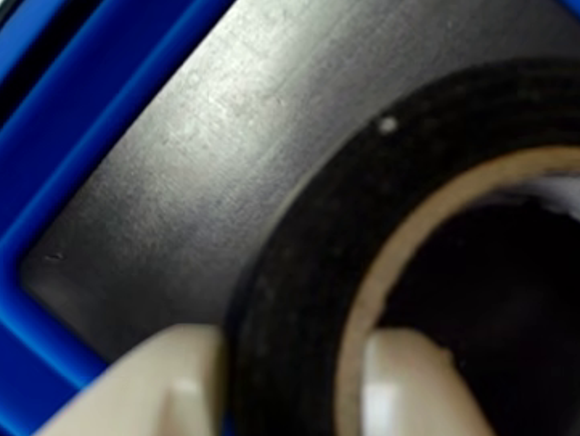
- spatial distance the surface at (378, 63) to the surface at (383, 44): 0.007 metres
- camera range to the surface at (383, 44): 0.149 metres
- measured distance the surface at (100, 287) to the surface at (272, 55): 0.112 metres
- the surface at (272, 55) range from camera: 0.151 metres
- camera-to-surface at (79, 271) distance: 0.158 metres
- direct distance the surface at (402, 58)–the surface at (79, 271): 0.148 metres
